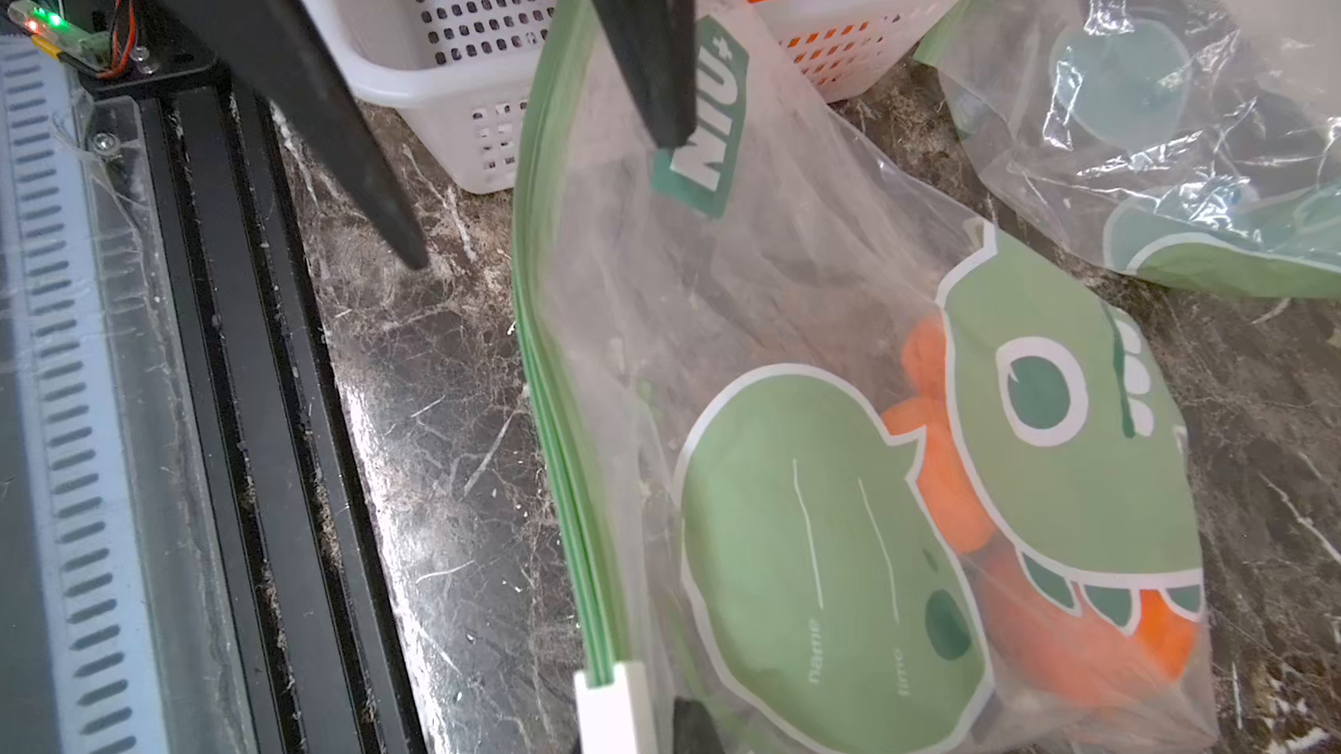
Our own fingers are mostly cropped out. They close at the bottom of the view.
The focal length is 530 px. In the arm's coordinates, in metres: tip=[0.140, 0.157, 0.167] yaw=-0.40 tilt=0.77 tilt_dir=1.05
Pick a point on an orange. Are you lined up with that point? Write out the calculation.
Orange: pixel (954, 505)
Going straight down, the gripper lands at: (648, 733)
Gap right in the image ≈ 0.124 m
Gap up in the image ≈ 0.054 m
Image right, in the arm's axes = (cos(yaw), sin(yaw)) = (cos(-0.40), sin(-0.40)) = (0.921, -0.389)
Image up, in the arm's axes = (-sin(yaw), cos(yaw)) = (0.389, 0.921)
Move = gap right * image right + gap up * image up = 0.124 * (0.921, -0.389) + 0.054 * (0.389, 0.921) = (0.135, 0.001) m
Goal = tip + move = (0.140, 0.157) + (0.135, 0.001) = (0.275, 0.158) m
Distance to move = sqrt(0.135^2 + 0.001^2) = 0.135 m
Lined up (within 0.02 m)? 0.135 >= 0.02, so no
